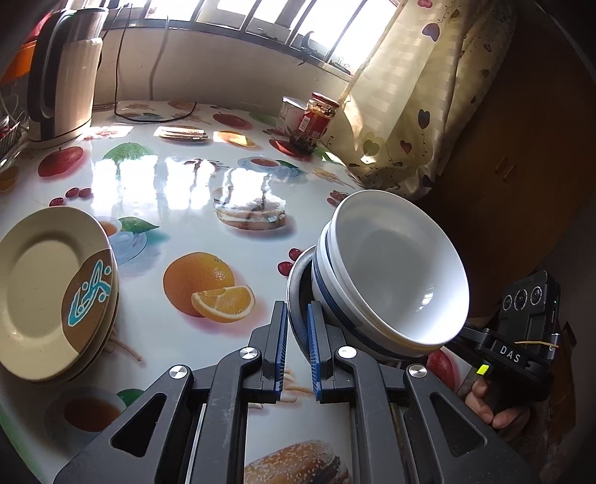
What's the distance from my viewpoint to point (316, 427), in mm? No need to be exact.
Answer:
Approximately 139 millimetres
What's the distance from my viewpoint to point (216, 324), in mm? No need to be exact.
Answer:
Approximately 166 millimetres
What's the distance from my viewpoint to point (374, 292), in mm? No need to be exact.
Answer:
Approximately 162 millimetres
What's the distance from my viewpoint to point (107, 282), in mm? No need to be exact.
Answer:
Approximately 112 millimetres
What's the distance from my viewpoint to point (308, 167), in mm? No need to be exact.
Answer:
Approximately 431 millimetres
What's the distance from my viewpoint to point (436, 210), in mm? No need to be exact.
Answer:
Approximately 916 millimetres
Please report the distance between the lens and point (377, 340). Report lengths in mm. No need to be exact.
Answer:
Approximately 101 millimetres
What is the Euclidean distance between point (377, 340) and point (374, 292), in mm? No need to be exact.
Answer:
Approximately 66 millimetres
